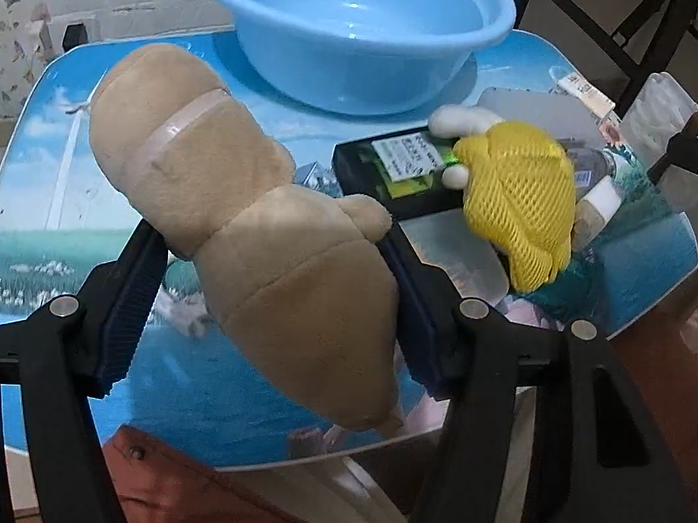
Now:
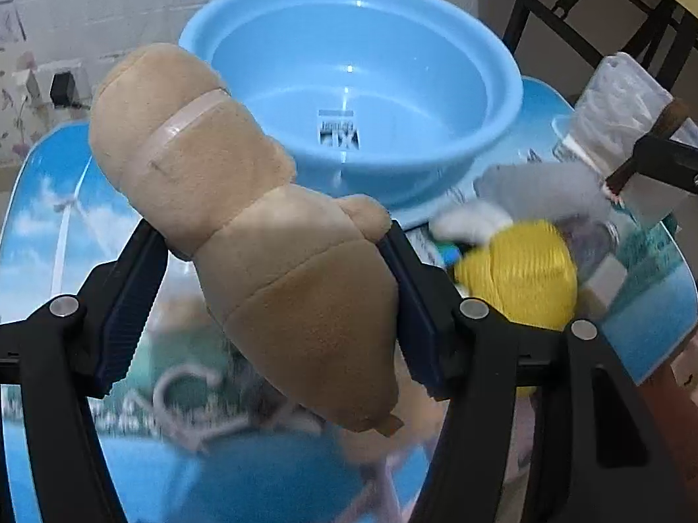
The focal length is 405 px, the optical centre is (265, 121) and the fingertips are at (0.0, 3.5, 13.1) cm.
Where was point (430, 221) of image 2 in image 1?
[428, 123]
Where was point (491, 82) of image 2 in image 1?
[487, 11]
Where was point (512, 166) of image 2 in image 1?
[507, 90]
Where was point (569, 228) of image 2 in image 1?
[564, 146]
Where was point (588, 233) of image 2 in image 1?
[584, 154]
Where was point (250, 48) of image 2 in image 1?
out of view
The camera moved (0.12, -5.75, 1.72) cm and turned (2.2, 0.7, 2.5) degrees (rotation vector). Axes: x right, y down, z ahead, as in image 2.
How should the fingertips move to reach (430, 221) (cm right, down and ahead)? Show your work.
Same point in image 1: (428, 123)
Lens distortion: too large to triangulate
Estimated depth ≈ 22.8 cm
Right of the camera ≈ 10.1 cm
Down from the camera ≈ 6.1 cm
Offset = (right, down, depth) − fingertips = (10.1, 6.1, 22.8) − (0.0, 3.5, 13.1) = (10.1, 2.6, 9.7) cm
If I closed now, would that point be between the fingertips? no
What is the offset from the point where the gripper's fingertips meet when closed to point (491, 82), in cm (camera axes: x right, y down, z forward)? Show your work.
Same point in image 1: (487, 11)
Lens distortion: too large to triangulate
Estimated depth ≈ 28.1 cm
Right of the camera ≈ 17.7 cm
Down from the camera ≈ -3.1 cm
Offset = (right, down, depth) − fingertips = (17.7, -3.1, 28.1) − (0.0, 3.5, 13.1) = (17.7, -6.6, 15.0) cm
If I closed now, would that point be between the fingertips? no
